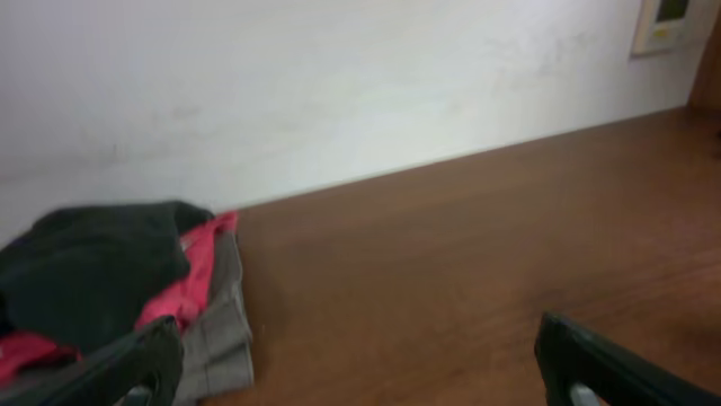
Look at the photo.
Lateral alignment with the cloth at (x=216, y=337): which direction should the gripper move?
left
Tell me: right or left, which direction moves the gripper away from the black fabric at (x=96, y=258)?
right
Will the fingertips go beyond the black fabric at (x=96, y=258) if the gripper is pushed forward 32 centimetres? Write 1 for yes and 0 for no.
1
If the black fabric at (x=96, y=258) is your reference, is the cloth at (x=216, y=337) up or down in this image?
down
